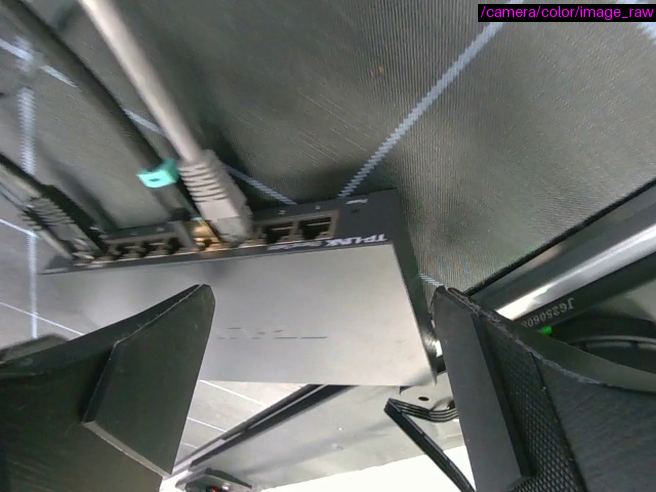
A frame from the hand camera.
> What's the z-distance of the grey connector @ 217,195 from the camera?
13.0 centimetres
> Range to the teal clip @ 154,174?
13.0 centimetres
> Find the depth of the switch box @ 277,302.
15.5 centimetres
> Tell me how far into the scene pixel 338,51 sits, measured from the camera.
10.8 centimetres
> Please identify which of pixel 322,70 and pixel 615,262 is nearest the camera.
pixel 322,70
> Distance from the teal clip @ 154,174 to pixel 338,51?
7.0 centimetres
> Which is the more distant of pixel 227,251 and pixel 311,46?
pixel 227,251
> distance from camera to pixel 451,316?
13.7 centimetres
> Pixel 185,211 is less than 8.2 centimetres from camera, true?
no
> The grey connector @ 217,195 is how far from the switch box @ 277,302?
4.8 centimetres
